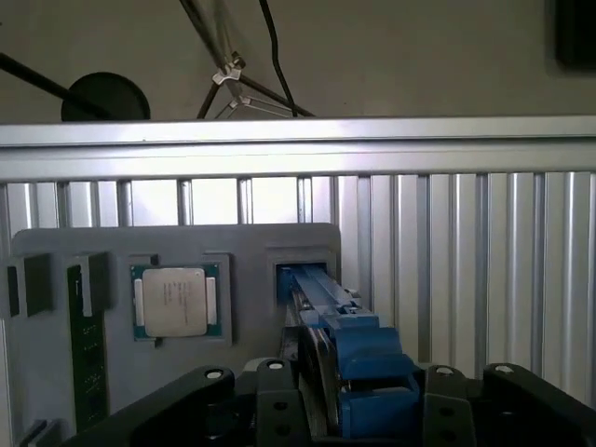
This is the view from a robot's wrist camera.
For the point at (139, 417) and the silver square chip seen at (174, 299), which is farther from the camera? silver square chip seen at (174, 299)
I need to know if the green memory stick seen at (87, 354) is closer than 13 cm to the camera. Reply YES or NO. NO
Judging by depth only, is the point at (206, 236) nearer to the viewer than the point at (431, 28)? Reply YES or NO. YES
